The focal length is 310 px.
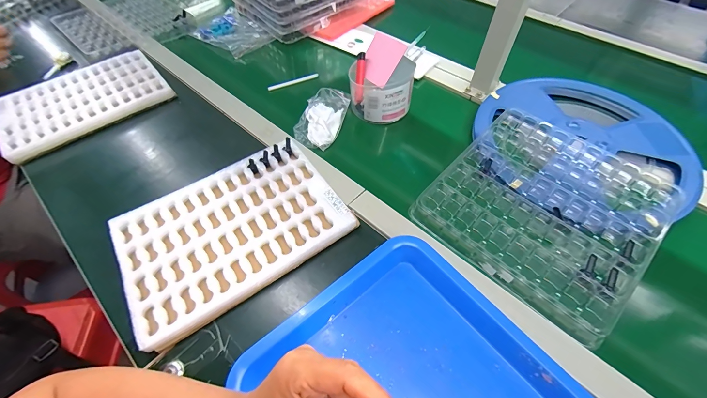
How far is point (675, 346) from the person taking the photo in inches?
25.96

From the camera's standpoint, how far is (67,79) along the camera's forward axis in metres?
0.598

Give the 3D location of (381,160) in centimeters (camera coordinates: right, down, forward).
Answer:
(5.9, -8.2, 66.0)

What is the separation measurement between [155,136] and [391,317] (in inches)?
19.64

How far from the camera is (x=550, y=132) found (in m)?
0.473

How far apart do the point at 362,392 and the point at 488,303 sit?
21.1cm

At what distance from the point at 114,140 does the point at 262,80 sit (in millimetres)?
360

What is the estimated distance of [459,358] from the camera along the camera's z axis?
0.323 meters

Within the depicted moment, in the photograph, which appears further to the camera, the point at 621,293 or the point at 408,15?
the point at 408,15

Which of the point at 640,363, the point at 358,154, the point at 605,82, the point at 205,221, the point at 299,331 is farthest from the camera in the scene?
the point at 605,82

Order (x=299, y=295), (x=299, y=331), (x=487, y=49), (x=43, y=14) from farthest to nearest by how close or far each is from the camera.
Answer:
(x=43, y=14) → (x=487, y=49) → (x=299, y=295) → (x=299, y=331)

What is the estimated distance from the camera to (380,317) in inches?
13.96

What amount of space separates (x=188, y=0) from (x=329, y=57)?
21.19 inches

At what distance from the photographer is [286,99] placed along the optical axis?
84.0cm

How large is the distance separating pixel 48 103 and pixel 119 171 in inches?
8.85

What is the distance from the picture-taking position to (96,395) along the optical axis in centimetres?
26.9

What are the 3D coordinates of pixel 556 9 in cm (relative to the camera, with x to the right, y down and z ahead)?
(50.6, -47.2, 77.4)

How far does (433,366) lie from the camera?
0.323 metres

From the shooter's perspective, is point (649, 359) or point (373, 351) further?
point (649, 359)

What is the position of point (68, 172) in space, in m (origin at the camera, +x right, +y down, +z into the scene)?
(-0.466, -0.044, 0.506)

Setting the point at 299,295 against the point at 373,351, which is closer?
the point at 373,351

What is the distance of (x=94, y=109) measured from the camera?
21.67 inches

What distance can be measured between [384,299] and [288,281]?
12.0cm
